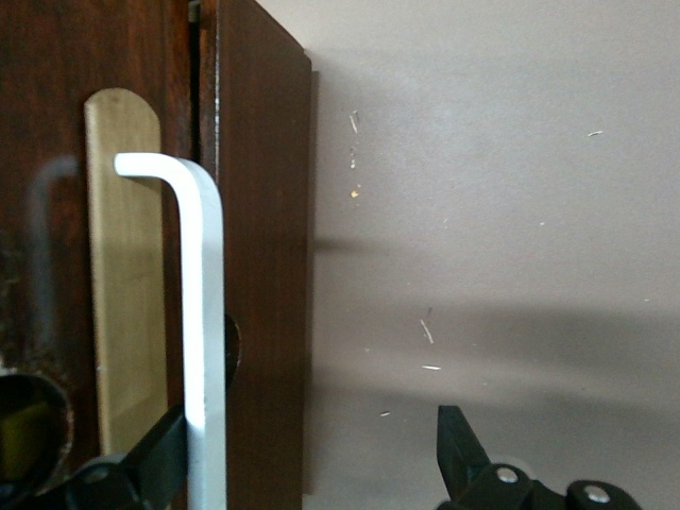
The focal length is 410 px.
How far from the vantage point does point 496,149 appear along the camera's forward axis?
23.8cm

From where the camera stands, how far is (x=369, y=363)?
276 millimetres

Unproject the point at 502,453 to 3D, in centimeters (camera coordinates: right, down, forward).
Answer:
(9.9, 12.1, 25.6)

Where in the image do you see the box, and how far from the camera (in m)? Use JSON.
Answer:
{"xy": [41, 159], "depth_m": 0.109}

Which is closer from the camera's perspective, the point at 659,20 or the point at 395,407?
the point at 659,20

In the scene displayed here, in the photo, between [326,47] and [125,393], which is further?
[326,47]

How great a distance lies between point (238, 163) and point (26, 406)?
0.389ft

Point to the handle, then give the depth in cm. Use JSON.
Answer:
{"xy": [203, 319], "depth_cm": 12.7}

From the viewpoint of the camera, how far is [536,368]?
9.63 inches

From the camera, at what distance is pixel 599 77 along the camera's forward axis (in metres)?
0.219

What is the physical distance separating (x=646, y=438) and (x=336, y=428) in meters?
0.186

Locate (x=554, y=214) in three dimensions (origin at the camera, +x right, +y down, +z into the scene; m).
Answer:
(0.120, -0.026, 0.232)

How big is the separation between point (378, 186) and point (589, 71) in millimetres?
130

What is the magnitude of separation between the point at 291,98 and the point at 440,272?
136mm

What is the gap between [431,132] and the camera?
24.8 cm

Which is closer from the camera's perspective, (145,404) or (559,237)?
(145,404)

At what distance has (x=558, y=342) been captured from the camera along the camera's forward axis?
239 millimetres

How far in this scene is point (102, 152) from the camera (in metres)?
0.124

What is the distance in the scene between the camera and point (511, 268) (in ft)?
0.796
